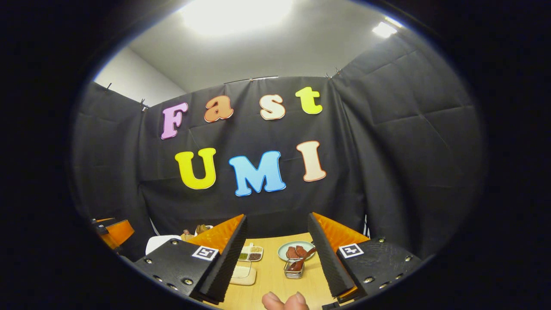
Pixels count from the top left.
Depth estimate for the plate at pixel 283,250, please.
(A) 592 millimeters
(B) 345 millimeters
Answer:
A
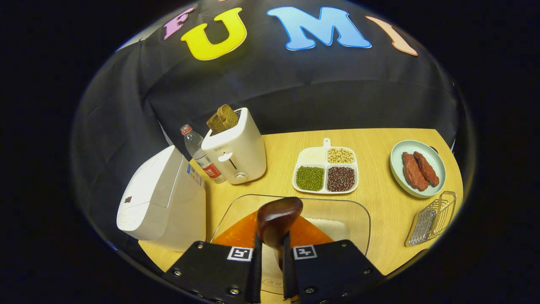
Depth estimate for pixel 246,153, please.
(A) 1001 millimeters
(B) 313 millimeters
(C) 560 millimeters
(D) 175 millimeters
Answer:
B
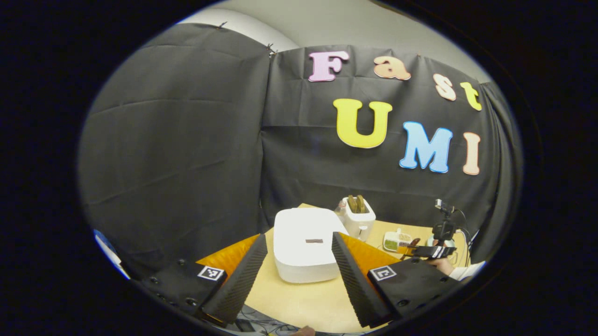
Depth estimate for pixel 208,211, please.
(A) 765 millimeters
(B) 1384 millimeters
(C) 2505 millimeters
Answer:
A
